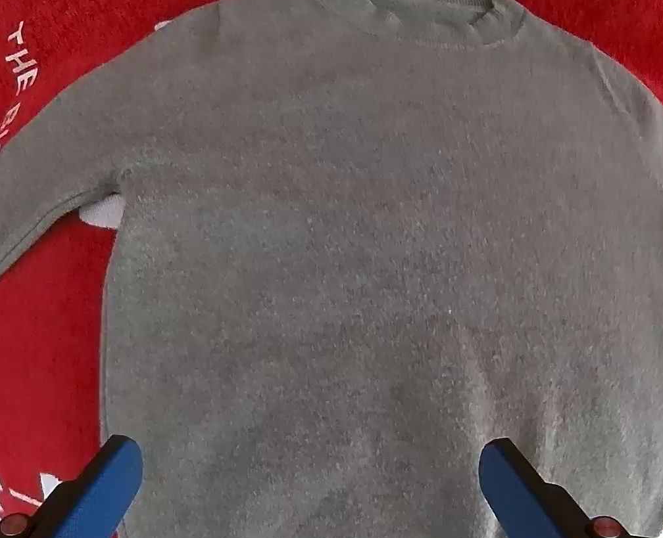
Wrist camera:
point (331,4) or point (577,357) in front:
Point (577,357).
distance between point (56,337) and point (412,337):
0.22 meters.
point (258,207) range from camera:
0.22 meters.
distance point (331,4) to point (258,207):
0.19 meters.
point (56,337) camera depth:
0.21 meters.
